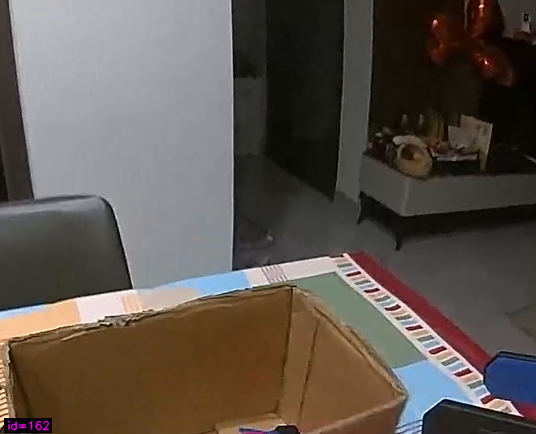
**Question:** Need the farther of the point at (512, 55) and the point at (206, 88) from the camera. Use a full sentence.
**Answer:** As for the point at (512, 55) and the point at (206, 88), the farther away is the point at (512, 55).

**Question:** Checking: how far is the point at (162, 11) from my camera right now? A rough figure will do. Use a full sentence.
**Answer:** The estimated depth of the point at (162, 11) from the camera is 1.3 meters.

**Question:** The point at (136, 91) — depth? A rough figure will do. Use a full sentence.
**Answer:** Along the camera's viewing axis, the point at (136, 91) is 1.3 meters out.

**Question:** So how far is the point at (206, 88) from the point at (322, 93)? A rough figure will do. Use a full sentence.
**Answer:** The segment joining the point at (206, 88) and the point at (322, 93) has a length of 1.7 meters.

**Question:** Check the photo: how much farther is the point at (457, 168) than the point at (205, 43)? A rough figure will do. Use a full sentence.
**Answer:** The point at (457, 168) is more remote from the camera than the point at (205, 43) by 1.2 meters.

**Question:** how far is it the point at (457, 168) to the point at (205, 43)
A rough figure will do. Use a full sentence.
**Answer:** The direct distance between the point at (457, 168) and the point at (205, 43) works out to 1.6 meters.

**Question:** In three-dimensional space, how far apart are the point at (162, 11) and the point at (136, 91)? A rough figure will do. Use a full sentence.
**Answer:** Going straight from the point at (162, 11) to the point at (136, 91) covers 0.2 meters.

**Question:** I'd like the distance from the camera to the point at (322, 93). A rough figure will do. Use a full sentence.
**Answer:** Relative to the camera, the point at (322, 93) sits at a depth of 3.0 meters.

